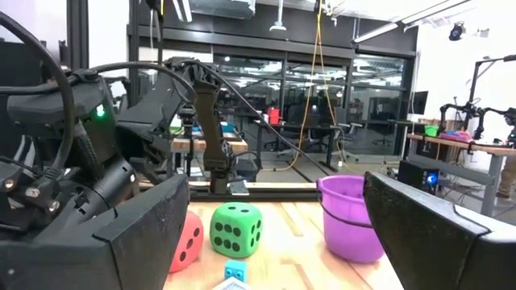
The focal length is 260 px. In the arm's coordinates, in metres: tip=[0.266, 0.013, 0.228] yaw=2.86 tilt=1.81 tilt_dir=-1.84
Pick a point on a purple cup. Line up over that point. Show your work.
Purple cup: at (351, 217)
Going straight down, the gripper lands: below the image
Gap right in the image ≈ 0.156 m
Gap up in the image ≈ 0.326 m
Image right, in the arm's axes = (cos(yaw), sin(yaw)) = (cos(2.86), sin(2.86)) = (-0.961, 0.278)
Image up, in the arm's axes = (-sin(yaw), cos(yaw)) = (-0.278, -0.961)
Move = gap right × image right + gap up × image up = 0.156 × (-0.961, 0.278) + 0.326 × (-0.278, -0.961) = (-0.241, -0.270) m
Target = tip + move = (0.266, 0.013) + (-0.241, -0.270) = (0.025, -0.257) m
Length of the move = √((-0.241)² + (-0.270)²) = 0.362 m
Lined up already (within 0.02 m)? 0.362 ≥ 0.02, so no
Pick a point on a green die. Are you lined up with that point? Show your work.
Green die: at (235, 229)
Going straight down, the gripper lands: below the image
Gap right in the image ≈ -0.042 m
Gap up in the image ≈ 0.337 m
Image right, in the arm's axes = (cos(yaw), sin(yaw)) = (cos(2.86), sin(2.86)) = (-0.961, 0.278)
Image up, in the arm's axes = (-sin(yaw), cos(yaw)) = (-0.278, -0.961)
Move = gap right × image right + gap up × image up = -0.042 × (-0.961, 0.278) + 0.337 × (-0.278, -0.961) = (-0.053, -0.336) m
Target = tip + move = (0.266, 0.013) + (-0.053, -0.336) = (0.213, -0.323) m
Length of the move = √((-0.053)² + (-0.336)²) = 0.340 m
Lined up (within 0.02 m)? 0.340 ≥ 0.02, so no
